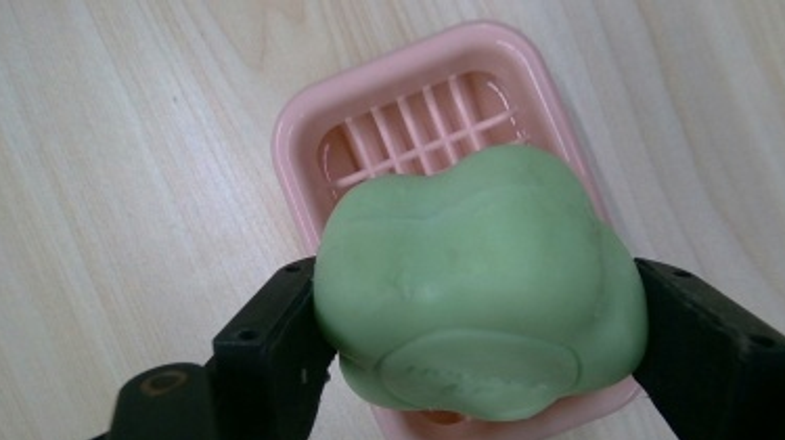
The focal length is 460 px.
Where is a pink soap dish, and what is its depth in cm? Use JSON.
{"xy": [455, 97], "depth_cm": 14.1}
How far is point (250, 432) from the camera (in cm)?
6.9
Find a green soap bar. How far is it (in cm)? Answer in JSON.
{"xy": [480, 294], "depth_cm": 6.7}
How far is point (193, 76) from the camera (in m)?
0.17
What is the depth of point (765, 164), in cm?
16.0
